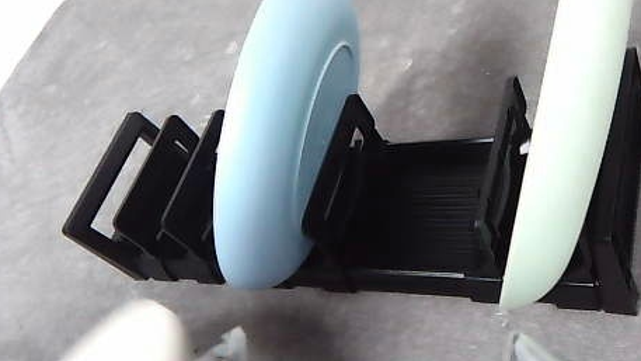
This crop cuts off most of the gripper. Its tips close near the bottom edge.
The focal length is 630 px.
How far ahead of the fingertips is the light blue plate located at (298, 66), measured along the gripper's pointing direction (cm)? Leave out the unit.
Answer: 20.0
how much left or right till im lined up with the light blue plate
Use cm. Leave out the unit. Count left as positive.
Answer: 3.9
